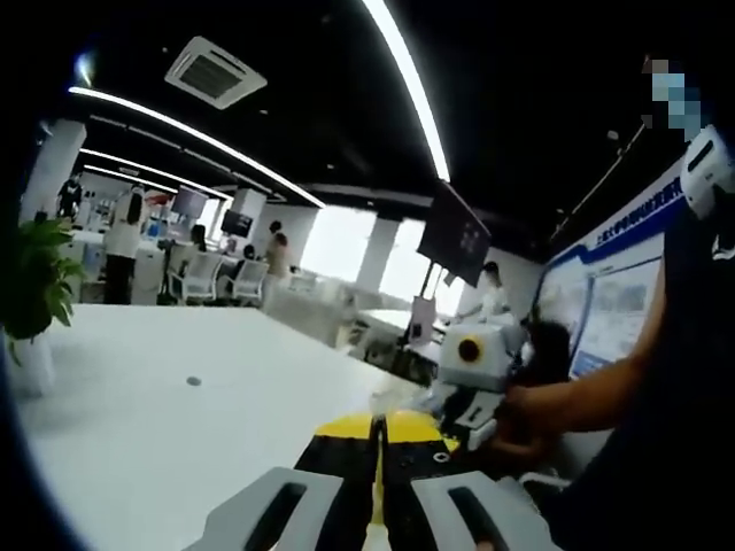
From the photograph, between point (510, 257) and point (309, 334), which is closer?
point (309, 334)

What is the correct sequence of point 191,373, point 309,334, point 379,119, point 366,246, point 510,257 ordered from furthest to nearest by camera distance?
point 366,246 > point 510,257 > point 379,119 > point 309,334 > point 191,373

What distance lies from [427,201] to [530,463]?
4.45 metres

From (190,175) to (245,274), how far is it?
179.55 inches

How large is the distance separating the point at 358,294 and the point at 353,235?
158.8 centimetres

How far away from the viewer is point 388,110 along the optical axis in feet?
6.83

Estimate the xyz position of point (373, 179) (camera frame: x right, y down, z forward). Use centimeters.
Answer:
(-11.1, -215.0, 401.0)

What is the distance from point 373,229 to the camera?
5.19 metres

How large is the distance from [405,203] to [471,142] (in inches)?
90.91

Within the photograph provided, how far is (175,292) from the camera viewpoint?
6.544 ft

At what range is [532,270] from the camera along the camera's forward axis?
4060mm

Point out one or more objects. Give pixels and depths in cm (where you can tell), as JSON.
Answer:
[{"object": "white table", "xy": [172, 436]}, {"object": "small round disc", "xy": [193, 380], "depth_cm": 44.1}, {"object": "plant", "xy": [35, 281]}]

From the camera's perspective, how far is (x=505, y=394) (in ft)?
0.69

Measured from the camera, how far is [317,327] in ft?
4.16

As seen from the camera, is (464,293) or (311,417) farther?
(464,293)

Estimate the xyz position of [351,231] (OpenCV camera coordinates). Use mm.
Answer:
(-630, -1527, 5317)

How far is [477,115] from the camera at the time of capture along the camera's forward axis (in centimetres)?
171.3

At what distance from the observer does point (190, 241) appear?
214.7 cm
